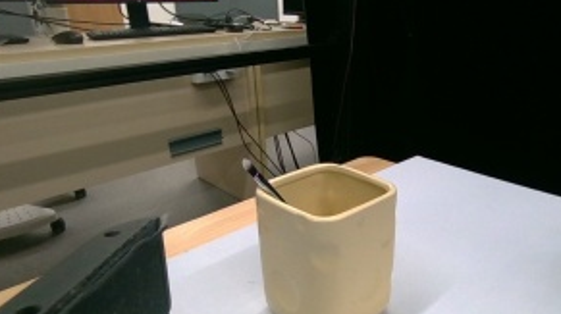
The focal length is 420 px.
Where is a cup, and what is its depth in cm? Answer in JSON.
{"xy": [326, 230], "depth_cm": 25.7}
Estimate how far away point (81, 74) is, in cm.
94.1
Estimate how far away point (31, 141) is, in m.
1.197
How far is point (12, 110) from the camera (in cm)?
114.1
